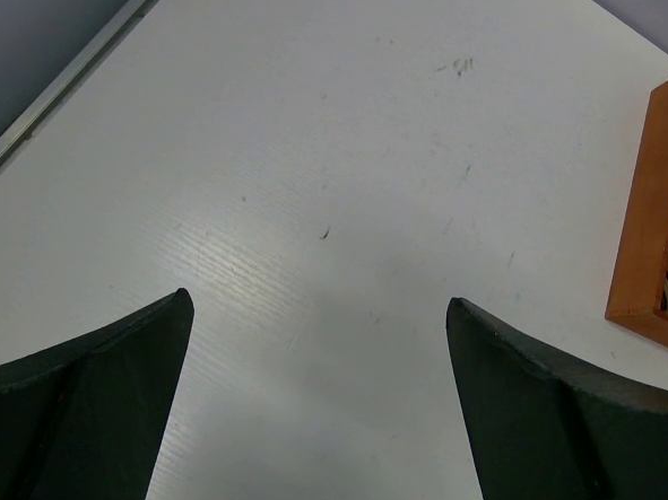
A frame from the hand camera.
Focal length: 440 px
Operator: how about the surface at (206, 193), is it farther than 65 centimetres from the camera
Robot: Nope
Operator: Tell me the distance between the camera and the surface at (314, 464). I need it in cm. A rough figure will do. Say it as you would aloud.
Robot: Thirty-two centimetres
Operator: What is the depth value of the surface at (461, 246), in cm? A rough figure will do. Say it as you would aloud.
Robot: Thirty-eight centimetres
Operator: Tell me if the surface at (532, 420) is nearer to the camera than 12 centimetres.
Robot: Yep
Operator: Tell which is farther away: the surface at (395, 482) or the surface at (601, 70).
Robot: The surface at (601, 70)
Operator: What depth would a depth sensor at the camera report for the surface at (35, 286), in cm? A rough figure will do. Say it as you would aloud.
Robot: Thirty centimetres
